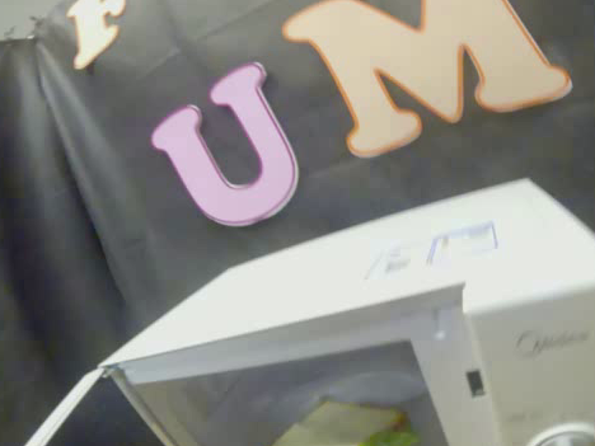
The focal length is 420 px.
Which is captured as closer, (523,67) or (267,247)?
(523,67)

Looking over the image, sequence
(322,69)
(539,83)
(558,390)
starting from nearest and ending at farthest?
(558,390), (539,83), (322,69)

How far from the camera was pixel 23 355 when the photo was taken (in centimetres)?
78.0

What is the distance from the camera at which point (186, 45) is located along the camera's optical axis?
74.8cm

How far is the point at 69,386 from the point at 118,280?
12.79 inches

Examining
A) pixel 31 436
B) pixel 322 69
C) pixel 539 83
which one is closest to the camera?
pixel 539 83

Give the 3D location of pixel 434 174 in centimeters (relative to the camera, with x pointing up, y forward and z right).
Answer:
(9.6, 63.6, 21.6)

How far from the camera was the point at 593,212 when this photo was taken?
1.793ft

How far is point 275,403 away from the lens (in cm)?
46.9

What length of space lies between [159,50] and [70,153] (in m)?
0.353

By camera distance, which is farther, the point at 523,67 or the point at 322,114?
the point at 322,114

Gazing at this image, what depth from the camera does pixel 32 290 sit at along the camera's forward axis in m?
0.822

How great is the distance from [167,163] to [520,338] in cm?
78.1

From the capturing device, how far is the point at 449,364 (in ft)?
0.671

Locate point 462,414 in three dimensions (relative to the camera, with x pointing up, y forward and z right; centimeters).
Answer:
(-13.2, 21.0, 10.2)

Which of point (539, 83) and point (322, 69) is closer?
point (539, 83)

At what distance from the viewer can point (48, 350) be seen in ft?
2.645

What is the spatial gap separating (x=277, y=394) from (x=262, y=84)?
57.7 centimetres

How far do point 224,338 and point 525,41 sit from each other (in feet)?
2.059

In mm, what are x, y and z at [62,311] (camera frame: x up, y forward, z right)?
(-195, 823, -556)

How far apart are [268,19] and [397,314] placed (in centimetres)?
67.9

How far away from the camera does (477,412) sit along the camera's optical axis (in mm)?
206

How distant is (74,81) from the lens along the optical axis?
890 millimetres
